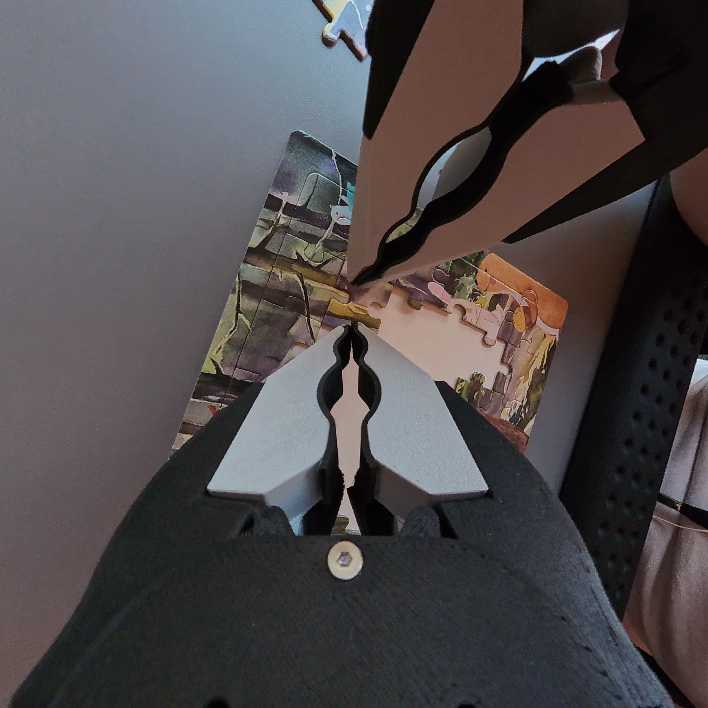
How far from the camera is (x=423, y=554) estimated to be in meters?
0.051

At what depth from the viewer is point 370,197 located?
10.0cm

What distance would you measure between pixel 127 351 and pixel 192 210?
6.5cm

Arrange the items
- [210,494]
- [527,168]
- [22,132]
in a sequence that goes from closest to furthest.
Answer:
[210,494]
[527,168]
[22,132]

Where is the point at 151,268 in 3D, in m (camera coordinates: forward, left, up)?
(0.123, 0.084, 0.035)

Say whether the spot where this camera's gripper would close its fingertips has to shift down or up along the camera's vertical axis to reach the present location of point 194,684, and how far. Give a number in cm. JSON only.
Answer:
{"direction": "down", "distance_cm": 5.7}

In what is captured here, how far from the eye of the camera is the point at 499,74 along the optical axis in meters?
0.070

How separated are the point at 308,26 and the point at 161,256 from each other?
0.424ft

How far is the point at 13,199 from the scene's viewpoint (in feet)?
0.349

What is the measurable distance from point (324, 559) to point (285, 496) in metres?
0.019

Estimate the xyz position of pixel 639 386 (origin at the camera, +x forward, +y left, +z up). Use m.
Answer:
(0.227, -0.218, -0.025)

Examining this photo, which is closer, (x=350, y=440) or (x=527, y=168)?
(x=527, y=168)

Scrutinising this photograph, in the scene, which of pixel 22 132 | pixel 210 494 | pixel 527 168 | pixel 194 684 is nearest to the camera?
pixel 194 684

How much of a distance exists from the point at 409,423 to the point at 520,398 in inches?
6.42

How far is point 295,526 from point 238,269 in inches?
4.28

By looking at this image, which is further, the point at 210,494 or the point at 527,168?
the point at 527,168

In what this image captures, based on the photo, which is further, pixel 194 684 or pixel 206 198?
pixel 206 198

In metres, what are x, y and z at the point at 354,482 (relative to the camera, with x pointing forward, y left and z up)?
(0.164, -0.001, -0.071)

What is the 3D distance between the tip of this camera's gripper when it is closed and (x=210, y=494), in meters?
0.103

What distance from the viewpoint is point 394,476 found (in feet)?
0.222

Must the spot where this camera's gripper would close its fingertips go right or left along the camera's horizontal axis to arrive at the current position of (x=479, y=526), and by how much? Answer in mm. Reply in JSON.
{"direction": "right", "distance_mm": 25}

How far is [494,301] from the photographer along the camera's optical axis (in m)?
0.193

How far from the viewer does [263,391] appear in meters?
0.093

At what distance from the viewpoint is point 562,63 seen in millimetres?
84

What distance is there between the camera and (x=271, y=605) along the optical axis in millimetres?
45

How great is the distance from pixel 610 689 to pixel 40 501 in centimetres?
17.2

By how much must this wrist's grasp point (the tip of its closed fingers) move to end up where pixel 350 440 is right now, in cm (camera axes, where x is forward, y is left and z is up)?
(0.9, 0.1, -6.1)
